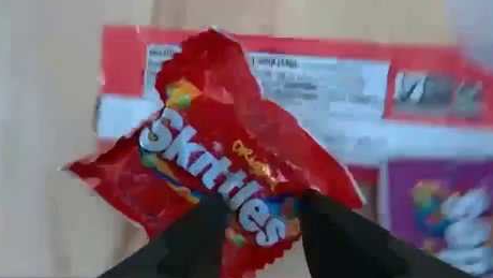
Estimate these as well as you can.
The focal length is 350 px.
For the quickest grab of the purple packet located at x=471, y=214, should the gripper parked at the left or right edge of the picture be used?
Right

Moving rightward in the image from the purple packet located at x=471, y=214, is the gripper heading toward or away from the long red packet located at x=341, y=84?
Away from

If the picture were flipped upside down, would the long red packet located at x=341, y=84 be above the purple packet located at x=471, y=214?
No

